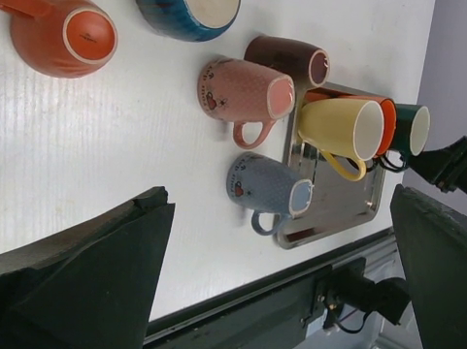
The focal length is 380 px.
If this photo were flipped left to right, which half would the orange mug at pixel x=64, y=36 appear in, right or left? Right
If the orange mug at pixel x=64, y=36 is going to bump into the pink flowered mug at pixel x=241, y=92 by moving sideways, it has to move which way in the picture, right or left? Right
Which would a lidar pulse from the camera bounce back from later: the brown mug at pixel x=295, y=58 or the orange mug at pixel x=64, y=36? The brown mug
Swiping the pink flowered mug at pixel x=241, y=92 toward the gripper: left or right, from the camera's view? Right
